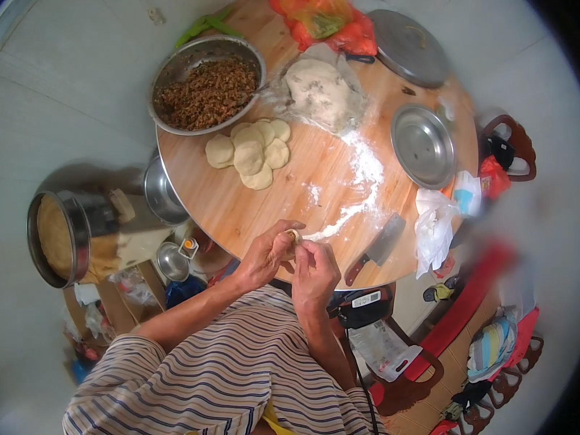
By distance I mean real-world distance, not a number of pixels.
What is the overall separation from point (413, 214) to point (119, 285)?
169.9cm

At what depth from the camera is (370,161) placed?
68.0cm

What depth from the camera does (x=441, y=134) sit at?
0.65 m

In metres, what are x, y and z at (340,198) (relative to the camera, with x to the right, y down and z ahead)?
(0.157, -0.058, 0.678)

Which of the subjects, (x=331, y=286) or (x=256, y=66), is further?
(x=256, y=66)

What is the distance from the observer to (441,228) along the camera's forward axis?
65.1 cm

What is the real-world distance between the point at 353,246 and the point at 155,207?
3.219 ft

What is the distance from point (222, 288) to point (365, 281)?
51.2cm

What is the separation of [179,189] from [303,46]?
0.68 metres

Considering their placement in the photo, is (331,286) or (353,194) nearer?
(331,286)

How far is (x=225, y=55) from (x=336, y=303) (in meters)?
1.14

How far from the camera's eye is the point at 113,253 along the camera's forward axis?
0.69 m

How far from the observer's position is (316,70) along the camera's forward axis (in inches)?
22.84

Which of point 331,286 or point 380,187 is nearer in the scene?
point 331,286

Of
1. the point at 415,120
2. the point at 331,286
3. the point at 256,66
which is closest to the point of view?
the point at 331,286

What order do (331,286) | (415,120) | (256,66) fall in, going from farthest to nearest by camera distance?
(415,120) → (256,66) → (331,286)

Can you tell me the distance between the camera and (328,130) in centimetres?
65.7

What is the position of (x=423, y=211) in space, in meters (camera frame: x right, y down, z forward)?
(0.465, -0.024, 0.673)

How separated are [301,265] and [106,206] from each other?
887mm

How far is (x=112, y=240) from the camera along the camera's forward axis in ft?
2.22

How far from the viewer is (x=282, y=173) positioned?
667 mm

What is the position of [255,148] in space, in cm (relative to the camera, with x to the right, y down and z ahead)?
(-9.8, -20.2, 62.7)

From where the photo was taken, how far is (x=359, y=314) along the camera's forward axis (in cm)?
100.6
